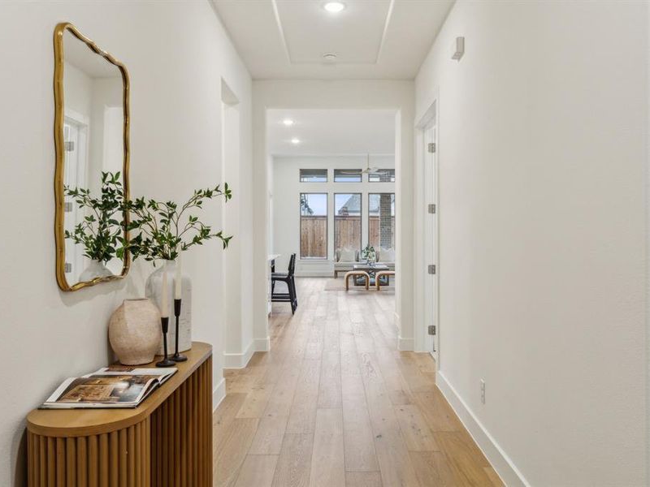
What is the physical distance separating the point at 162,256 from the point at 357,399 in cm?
193

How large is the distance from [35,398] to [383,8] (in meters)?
3.06

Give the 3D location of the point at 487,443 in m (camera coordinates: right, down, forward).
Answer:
(0.83, 1.02, 2.36)

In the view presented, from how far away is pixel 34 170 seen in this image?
4.22 feet

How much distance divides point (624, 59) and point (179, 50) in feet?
6.87

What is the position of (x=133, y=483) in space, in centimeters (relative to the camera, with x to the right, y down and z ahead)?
(-50, 63, 122)

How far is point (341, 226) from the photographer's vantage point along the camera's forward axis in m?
11.9

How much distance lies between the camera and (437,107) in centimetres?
353

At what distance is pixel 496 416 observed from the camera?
227cm

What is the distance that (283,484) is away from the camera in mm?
2128

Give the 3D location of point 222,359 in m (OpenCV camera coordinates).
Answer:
(-0.72, 0.82, 3.29)

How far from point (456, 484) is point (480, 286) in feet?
3.22

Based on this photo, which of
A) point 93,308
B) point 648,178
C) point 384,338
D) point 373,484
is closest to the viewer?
point 648,178

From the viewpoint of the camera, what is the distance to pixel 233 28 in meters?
3.48

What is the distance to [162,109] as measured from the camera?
2.27 metres

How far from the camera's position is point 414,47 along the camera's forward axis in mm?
3798

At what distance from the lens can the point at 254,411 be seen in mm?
3025

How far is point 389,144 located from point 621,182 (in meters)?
8.71

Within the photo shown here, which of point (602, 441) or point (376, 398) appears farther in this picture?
point (376, 398)

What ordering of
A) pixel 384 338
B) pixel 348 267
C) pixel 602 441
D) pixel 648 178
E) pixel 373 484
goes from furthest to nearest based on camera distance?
pixel 348 267 > pixel 384 338 > pixel 373 484 > pixel 602 441 > pixel 648 178

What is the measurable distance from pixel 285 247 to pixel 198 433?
995 centimetres

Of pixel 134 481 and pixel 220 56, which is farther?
pixel 220 56
